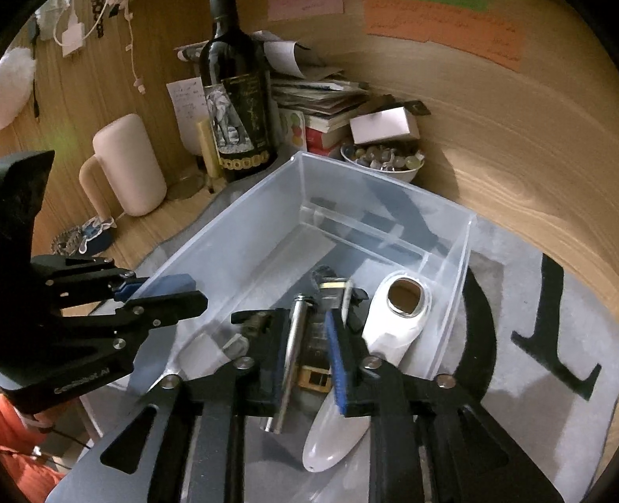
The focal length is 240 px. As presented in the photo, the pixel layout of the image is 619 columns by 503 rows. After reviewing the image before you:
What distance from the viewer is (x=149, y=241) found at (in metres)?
0.28

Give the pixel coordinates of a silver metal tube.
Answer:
(292, 343)

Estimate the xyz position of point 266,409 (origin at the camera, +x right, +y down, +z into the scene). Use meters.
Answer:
(-0.013, 0.048, 0.063)

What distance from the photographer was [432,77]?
0.22 meters

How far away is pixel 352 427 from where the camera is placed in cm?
11.5

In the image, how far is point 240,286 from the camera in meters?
0.21

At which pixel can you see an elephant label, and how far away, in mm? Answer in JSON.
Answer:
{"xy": [240, 115], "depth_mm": 224}

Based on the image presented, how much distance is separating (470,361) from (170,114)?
0.51 metres

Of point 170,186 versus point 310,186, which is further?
point 170,186

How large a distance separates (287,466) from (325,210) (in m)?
0.23

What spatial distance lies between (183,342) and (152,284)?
0.07m

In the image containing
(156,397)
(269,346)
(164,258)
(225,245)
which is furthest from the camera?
(164,258)

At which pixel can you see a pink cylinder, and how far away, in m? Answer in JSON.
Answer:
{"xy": [130, 166], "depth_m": 0.255}

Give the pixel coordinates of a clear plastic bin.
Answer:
[248, 217]

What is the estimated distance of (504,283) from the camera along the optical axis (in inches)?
7.47

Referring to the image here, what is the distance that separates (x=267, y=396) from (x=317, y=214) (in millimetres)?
203

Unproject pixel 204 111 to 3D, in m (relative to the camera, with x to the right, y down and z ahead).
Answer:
(-0.160, -0.217, 0.305)

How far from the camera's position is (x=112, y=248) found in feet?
0.90

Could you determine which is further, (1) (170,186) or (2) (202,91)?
(1) (170,186)

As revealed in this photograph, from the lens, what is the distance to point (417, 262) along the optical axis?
0.682ft

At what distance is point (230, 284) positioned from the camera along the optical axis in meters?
0.20
